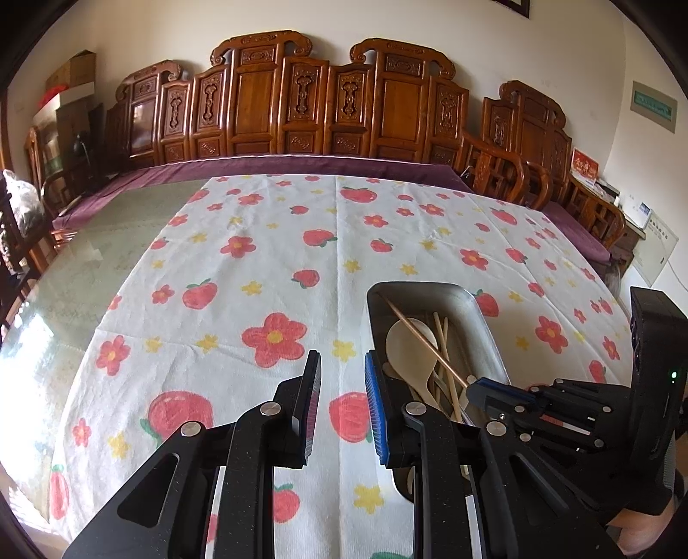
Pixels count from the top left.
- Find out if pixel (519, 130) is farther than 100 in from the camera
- no
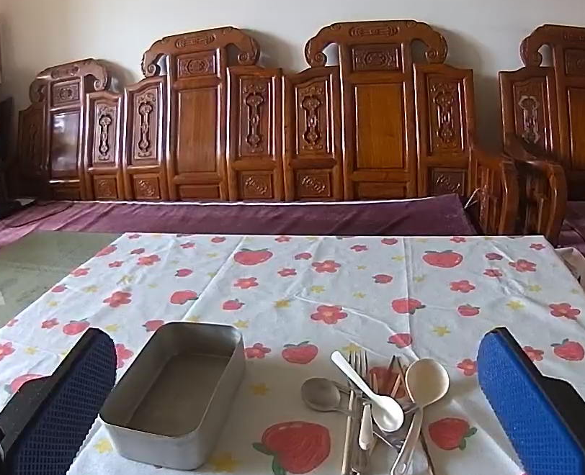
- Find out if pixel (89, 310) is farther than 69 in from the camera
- no
